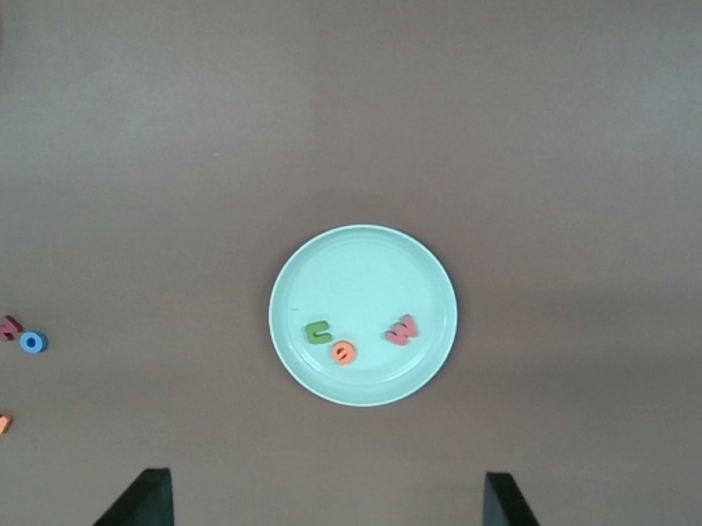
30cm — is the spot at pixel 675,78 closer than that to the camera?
Nope.
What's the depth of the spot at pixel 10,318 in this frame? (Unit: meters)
The depth is 0.60m.
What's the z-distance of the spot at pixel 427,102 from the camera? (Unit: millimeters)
543mm.
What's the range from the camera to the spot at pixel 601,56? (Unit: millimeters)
Roughly 527mm from the viewpoint.
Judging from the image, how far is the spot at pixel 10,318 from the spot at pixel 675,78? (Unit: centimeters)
The distance is about 75cm.
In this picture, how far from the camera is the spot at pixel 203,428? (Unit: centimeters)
The depth is 62cm.
